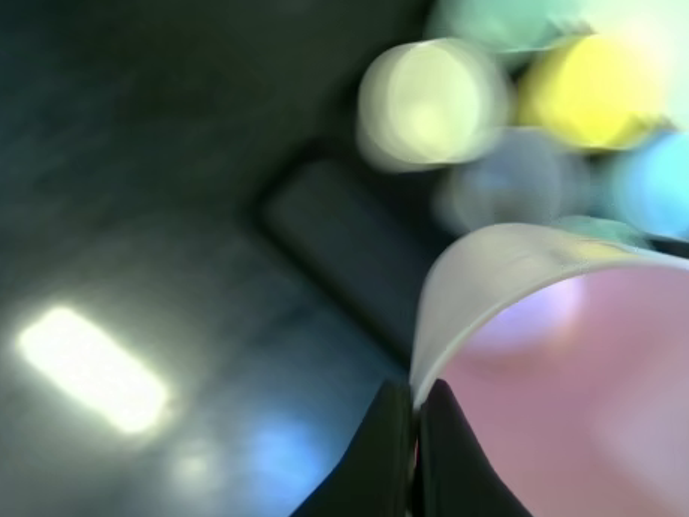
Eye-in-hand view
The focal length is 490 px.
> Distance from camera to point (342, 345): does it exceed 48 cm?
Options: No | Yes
No
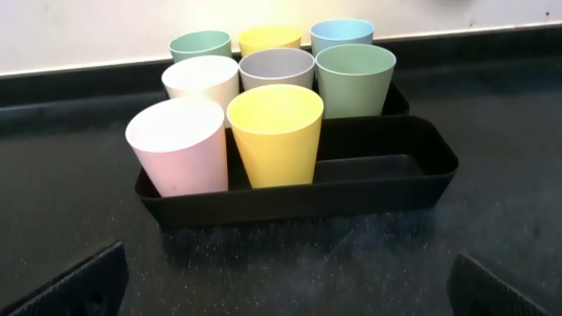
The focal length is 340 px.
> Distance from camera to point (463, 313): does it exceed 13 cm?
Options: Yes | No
No
